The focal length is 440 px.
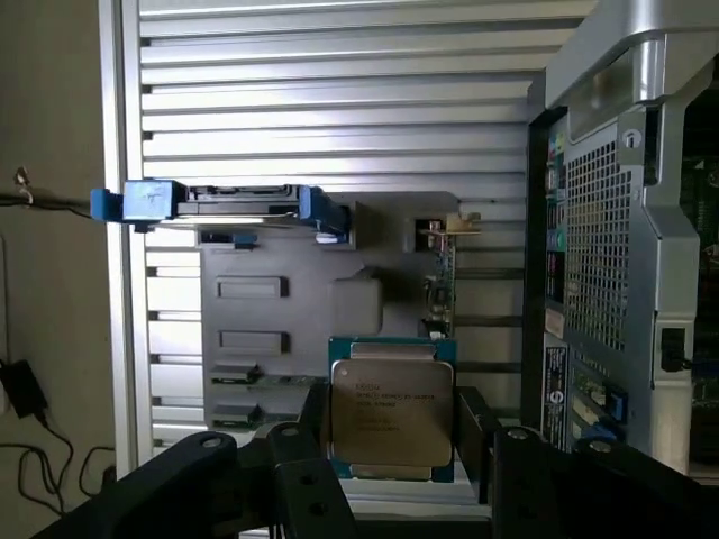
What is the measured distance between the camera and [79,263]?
127.9 centimetres

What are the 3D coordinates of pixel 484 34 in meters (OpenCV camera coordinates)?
(0.100, -0.192, 0.350)

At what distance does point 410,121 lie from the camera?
36.2cm

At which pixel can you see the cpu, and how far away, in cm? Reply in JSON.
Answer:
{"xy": [392, 410], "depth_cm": 13.7}

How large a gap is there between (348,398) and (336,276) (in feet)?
0.768

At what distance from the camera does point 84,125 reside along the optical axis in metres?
1.240

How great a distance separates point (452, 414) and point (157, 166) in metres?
0.352

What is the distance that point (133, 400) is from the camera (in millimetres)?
409

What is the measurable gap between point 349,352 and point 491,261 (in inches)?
9.84

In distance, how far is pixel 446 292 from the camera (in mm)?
291

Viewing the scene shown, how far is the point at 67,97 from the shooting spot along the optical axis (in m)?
1.241

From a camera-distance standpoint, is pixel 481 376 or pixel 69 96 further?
pixel 69 96

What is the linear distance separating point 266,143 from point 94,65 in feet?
3.852

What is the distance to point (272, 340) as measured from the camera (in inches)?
14.51

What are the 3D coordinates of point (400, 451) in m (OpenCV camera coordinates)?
(0.013, 0.055, 0.137)

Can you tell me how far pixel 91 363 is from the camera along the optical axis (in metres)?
1.296

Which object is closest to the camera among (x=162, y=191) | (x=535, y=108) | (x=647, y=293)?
(x=647, y=293)

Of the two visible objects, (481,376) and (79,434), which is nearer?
(481,376)
